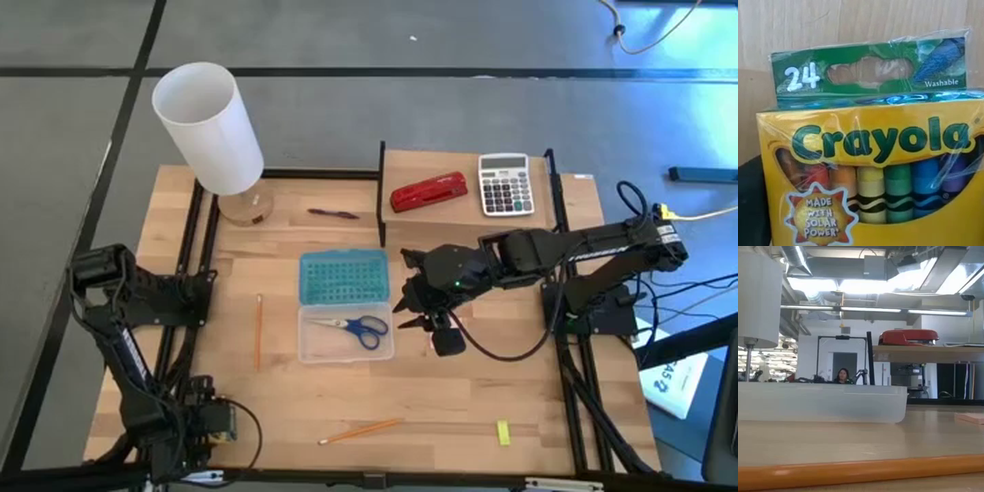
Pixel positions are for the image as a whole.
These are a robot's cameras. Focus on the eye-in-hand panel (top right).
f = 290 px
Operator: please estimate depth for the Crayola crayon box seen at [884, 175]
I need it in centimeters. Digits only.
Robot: 7.9
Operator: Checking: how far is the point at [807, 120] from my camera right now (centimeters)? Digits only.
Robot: 7.6
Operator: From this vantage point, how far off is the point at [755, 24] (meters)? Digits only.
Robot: 0.101
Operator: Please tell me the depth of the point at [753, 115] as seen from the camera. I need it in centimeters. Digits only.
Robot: 10.7
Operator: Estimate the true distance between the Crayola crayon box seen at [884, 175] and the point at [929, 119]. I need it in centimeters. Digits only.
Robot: 1.9
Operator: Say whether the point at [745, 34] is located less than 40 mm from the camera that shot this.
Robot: Nope.
